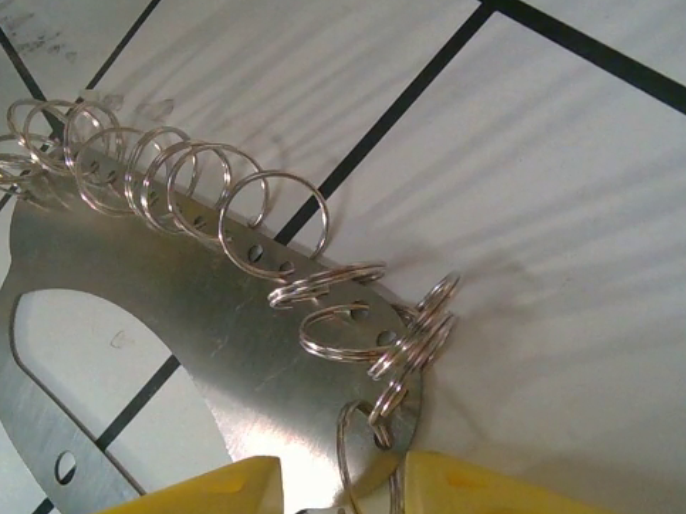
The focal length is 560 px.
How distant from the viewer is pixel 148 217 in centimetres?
14.2

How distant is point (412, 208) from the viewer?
4.42 inches

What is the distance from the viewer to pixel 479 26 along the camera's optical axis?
117 mm

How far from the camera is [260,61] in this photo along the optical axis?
0.477 feet

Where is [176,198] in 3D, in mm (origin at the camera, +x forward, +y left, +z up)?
(141, 42, 15)

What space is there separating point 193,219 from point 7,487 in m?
0.089

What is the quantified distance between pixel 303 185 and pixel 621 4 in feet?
0.231

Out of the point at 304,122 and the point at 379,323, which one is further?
the point at 304,122

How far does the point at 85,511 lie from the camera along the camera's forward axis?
5.11 inches

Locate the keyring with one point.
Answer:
(222, 232)

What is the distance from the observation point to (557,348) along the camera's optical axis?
0.302 feet

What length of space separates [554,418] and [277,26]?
11.5 centimetres

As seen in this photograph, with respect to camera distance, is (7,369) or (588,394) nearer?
(588,394)

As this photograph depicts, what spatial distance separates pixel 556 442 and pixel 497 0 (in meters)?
0.087

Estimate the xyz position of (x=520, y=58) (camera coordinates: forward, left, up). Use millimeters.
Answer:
(111, -34, 38)

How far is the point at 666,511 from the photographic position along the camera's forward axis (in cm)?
7.9

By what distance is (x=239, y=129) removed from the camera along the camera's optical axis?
0.142 meters

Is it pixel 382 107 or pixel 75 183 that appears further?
pixel 75 183
